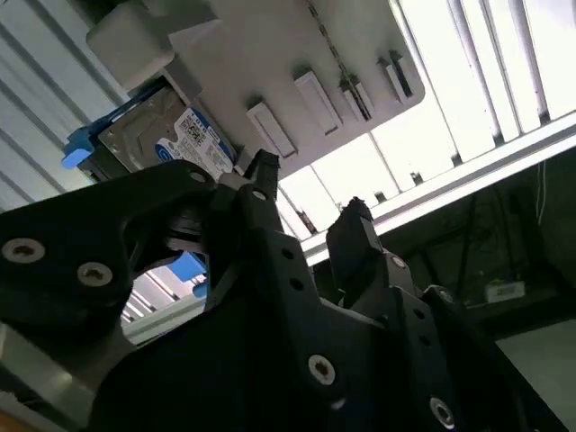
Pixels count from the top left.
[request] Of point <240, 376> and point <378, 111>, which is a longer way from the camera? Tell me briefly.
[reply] Point <378, 111> is further.
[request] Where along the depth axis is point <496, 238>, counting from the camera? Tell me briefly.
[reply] It's 134.7 centimetres away.
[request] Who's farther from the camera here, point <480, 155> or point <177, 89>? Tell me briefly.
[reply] It's point <480, 155>.
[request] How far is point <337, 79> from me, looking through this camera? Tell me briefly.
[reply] The depth is 29.4 centimetres.
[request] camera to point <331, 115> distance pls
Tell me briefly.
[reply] Maybe 30.1 centimetres.
